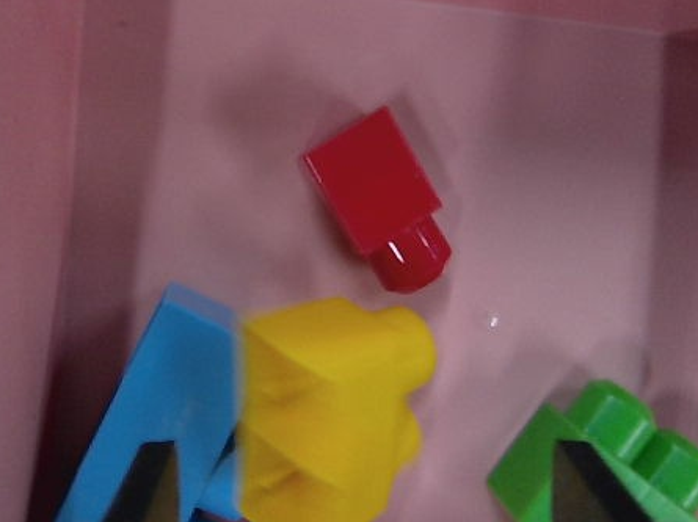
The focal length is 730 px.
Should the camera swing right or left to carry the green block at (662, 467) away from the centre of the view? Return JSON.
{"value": "left"}
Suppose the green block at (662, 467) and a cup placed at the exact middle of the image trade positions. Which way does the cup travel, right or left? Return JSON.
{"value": "right"}
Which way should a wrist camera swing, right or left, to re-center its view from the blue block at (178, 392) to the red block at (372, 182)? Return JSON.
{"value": "right"}
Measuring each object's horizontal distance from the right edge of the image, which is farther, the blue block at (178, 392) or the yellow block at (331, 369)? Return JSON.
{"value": "the blue block"}
